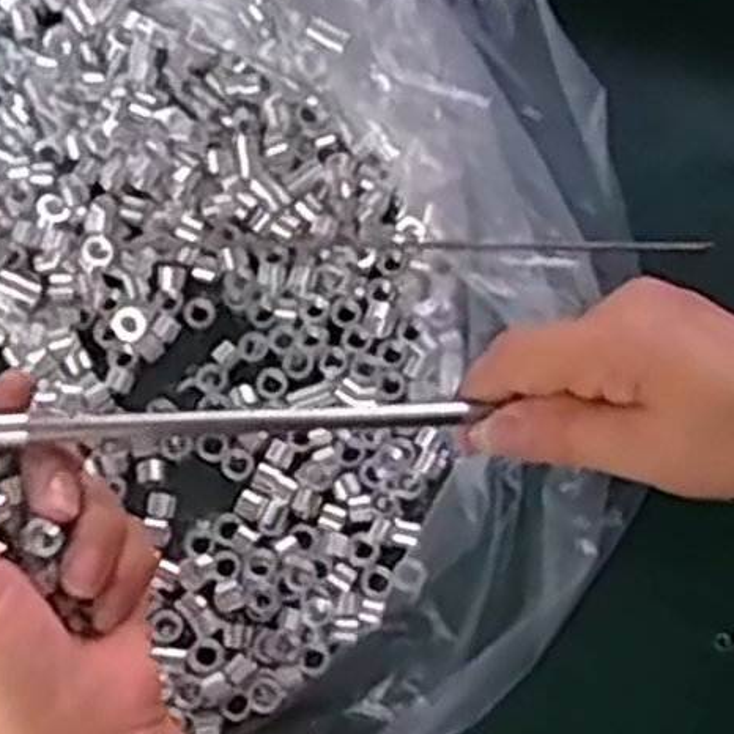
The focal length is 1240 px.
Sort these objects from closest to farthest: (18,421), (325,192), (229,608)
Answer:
(18,421), (229,608), (325,192)

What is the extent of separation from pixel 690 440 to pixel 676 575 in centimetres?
8.2

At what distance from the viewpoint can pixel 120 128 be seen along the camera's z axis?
49.8 centimetres

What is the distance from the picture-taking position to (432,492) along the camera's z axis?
0.469 meters

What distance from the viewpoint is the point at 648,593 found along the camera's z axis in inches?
18.06

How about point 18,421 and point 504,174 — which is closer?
point 18,421

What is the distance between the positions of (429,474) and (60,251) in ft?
0.557

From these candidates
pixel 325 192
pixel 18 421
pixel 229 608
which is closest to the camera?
pixel 18 421

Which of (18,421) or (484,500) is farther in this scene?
(484,500)

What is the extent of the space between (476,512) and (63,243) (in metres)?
0.193

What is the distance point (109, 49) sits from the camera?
19.94 inches

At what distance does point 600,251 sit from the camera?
0.488 meters

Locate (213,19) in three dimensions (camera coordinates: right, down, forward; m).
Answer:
(-0.061, -0.137, 0.500)

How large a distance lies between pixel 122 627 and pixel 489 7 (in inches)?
10.61

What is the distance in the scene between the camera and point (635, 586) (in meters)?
0.460

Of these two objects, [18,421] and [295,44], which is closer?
[18,421]

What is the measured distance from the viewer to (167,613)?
1.505 feet

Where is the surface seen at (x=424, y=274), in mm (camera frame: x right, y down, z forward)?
(23, -36, 492)

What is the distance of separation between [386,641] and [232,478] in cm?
8.6

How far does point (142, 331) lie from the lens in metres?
0.488

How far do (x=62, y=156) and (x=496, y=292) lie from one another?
180 millimetres

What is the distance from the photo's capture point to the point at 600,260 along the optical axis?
489 millimetres

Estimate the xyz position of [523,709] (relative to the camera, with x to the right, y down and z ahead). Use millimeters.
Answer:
(57, 125, 449)
